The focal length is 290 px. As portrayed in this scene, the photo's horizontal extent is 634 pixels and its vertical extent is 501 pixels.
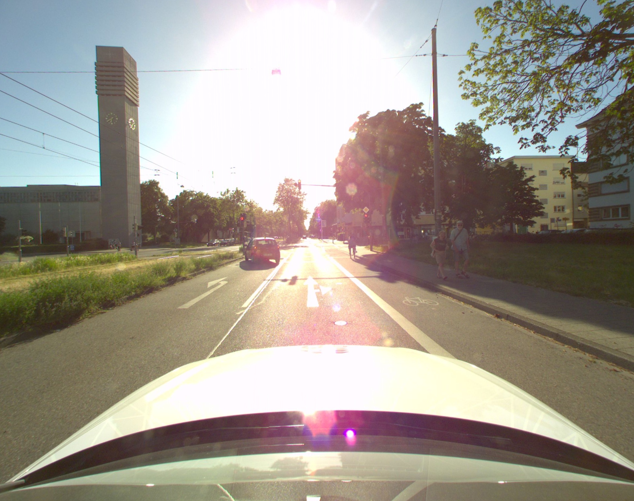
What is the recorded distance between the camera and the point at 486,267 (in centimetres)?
1015

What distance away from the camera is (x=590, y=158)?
24.0 ft

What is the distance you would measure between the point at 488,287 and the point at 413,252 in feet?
39.0

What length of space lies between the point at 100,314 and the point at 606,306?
967 cm

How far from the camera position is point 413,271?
11.0 meters

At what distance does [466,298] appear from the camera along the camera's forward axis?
6525mm

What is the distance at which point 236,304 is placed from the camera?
6716 mm

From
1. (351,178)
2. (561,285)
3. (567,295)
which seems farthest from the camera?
(351,178)

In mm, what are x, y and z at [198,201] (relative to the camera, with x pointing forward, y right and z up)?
(78171, -32287, 13297)

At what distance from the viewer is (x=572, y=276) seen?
771cm

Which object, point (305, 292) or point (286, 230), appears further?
point (286, 230)

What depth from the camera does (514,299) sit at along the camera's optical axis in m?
6.05

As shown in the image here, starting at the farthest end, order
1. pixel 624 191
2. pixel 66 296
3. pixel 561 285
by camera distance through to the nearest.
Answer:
pixel 624 191, pixel 561 285, pixel 66 296

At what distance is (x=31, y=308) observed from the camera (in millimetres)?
4942

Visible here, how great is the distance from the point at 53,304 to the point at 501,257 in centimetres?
1598

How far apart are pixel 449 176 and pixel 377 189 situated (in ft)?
23.8

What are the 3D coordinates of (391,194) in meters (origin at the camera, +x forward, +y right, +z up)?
(28.12, 7.38, 5.53)

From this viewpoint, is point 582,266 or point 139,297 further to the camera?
point 582,266

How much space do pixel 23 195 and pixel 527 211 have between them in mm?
100863

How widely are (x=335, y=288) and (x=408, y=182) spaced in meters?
17.0

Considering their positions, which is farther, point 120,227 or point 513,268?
point 120,227

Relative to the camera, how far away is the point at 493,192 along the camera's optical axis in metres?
22.0

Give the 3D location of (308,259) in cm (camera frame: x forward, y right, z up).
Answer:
(1858, -52, -55)
